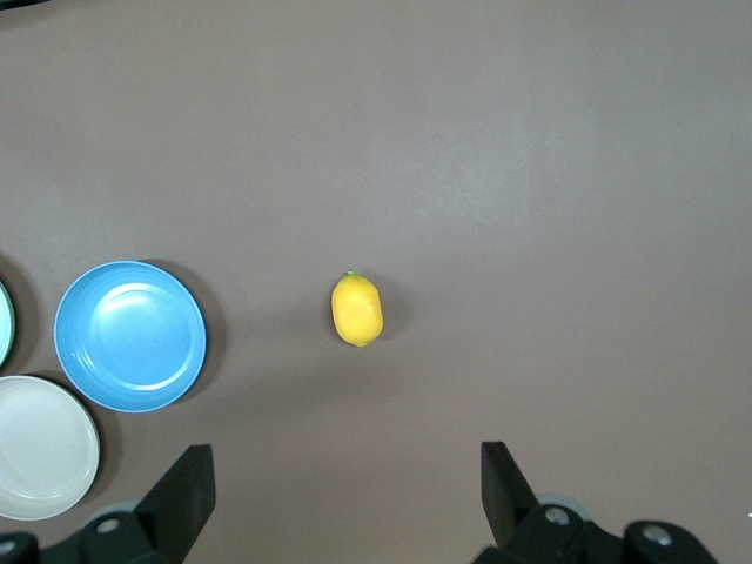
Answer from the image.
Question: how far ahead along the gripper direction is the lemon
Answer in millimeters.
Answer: 362mm

